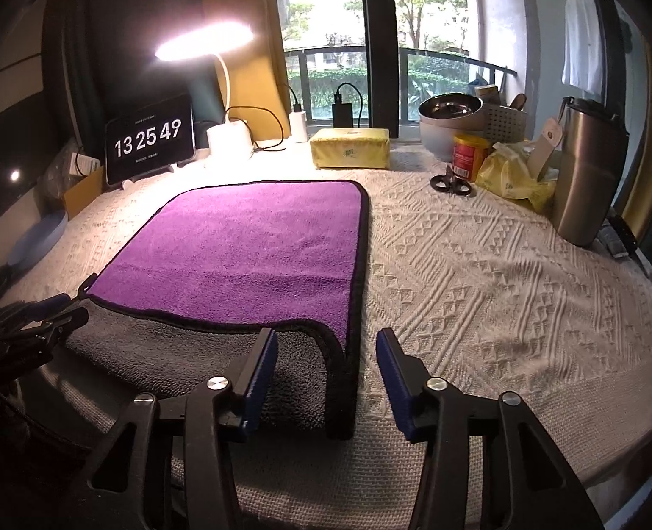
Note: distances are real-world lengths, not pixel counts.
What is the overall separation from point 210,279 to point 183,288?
0.089 feet

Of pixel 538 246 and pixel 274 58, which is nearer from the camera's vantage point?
pixel 538 246

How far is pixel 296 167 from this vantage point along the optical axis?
0.405 metres

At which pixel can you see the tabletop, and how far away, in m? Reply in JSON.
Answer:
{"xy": [478, 285], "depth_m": 0.180}

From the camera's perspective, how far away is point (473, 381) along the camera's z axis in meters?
0.124

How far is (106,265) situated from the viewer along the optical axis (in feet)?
0.778

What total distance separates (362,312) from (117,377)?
17.6 cm

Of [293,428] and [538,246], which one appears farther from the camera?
[538,246]

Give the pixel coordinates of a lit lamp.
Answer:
[205,41]

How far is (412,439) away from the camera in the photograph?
63 mm

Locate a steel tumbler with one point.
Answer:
(588,170)

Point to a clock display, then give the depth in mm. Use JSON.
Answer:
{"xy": [150, 140], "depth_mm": 458}

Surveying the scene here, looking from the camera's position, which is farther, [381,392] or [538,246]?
[538,246]

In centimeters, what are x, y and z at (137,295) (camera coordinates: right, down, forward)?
(-17.6, 2.8, 19.6)

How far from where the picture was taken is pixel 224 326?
0.165m

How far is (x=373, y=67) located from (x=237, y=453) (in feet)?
2.279

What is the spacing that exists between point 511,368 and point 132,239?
41.5cm

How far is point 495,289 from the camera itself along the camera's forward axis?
6.81 inches

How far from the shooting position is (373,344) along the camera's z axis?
0.155m

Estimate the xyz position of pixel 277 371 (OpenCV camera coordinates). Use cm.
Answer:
(-2.4, 5.3, 12.2)

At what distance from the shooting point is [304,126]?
17.10 inches
